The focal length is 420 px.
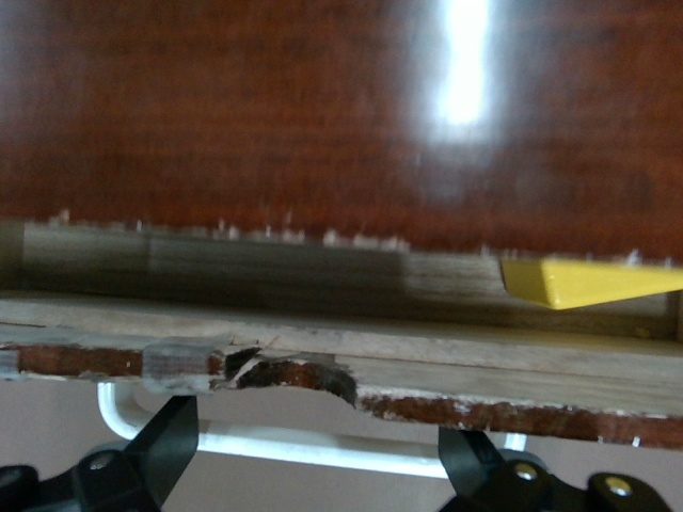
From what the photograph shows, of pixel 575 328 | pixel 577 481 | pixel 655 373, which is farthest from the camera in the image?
pixel 577 481

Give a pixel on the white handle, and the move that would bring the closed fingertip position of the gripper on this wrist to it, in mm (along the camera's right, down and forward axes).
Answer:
(310, 446), offset (-6, 23, 24)

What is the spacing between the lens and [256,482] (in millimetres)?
309

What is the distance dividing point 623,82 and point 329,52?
7.0 cm

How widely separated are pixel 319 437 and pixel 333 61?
0.161 meters

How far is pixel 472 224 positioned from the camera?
0.098 meters

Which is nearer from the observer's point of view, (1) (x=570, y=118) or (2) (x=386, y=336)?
(1) (x=570, y=118)

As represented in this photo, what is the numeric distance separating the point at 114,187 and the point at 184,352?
0.150 feet

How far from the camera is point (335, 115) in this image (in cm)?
10.1

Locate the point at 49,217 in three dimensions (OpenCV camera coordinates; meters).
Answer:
(-0.076, -0.011, 0.106)

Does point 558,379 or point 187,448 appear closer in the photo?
point 558,379

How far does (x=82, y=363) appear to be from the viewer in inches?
4.22

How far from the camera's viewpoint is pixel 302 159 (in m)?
0.101

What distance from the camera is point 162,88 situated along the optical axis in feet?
0.343

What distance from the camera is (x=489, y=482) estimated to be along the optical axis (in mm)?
99

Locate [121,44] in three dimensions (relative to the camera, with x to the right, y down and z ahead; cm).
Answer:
(-5.8, -5.6, 10.6)

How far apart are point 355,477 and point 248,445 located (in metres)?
0.147

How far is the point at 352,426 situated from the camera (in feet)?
0.994
